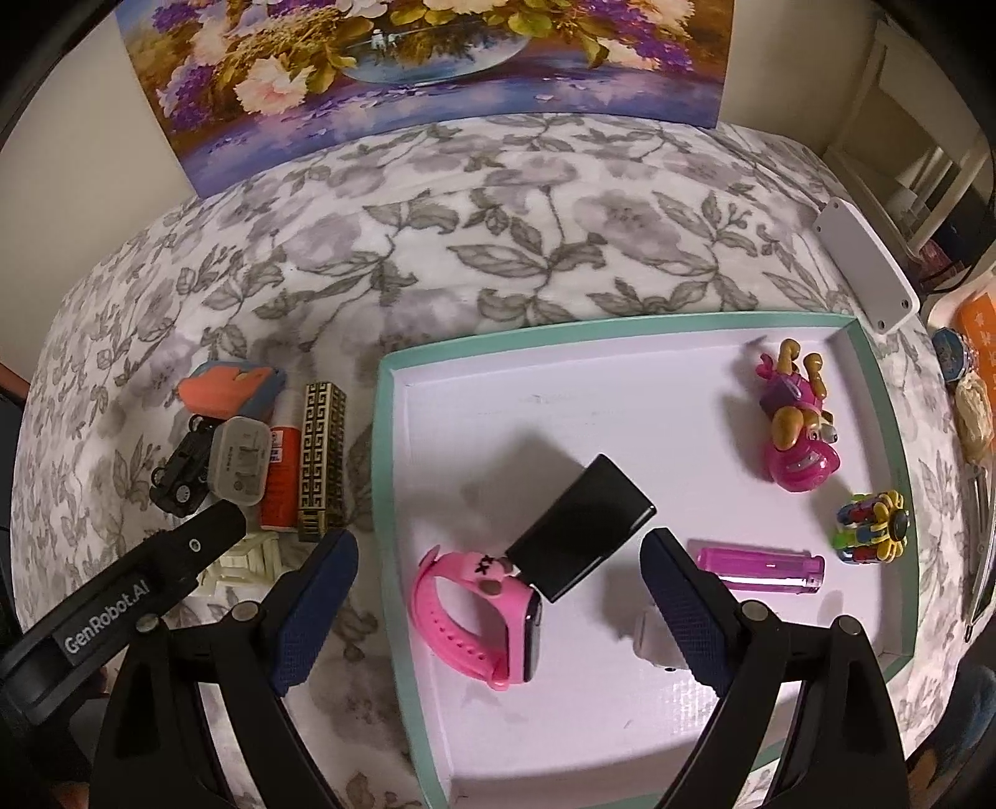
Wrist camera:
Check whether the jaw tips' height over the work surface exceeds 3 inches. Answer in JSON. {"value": false}
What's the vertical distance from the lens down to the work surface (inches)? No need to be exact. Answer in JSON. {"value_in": 7}
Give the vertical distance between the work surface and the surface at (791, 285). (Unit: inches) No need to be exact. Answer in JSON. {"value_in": 0}
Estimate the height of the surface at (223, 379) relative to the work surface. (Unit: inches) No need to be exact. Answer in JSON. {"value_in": 1}
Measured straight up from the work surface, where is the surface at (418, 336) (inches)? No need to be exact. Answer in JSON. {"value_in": 0}
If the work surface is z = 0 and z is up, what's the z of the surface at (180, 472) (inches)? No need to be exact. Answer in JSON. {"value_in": 1}
